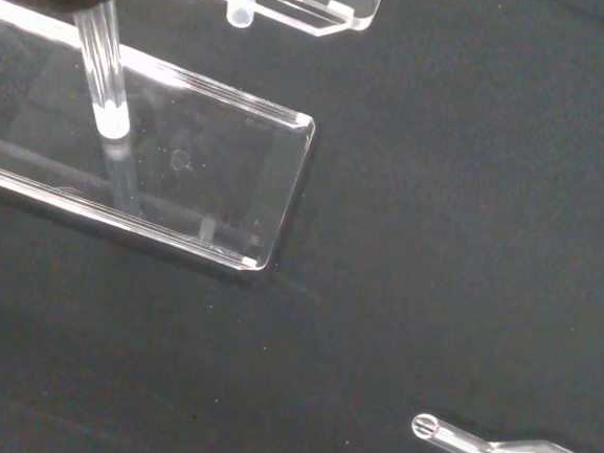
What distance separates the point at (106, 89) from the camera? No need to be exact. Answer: around 30cm
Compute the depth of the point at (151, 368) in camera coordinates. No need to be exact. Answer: around 30cm
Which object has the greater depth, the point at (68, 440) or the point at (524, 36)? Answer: the point at (524, 36)
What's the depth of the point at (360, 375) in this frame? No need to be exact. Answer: around 32cm
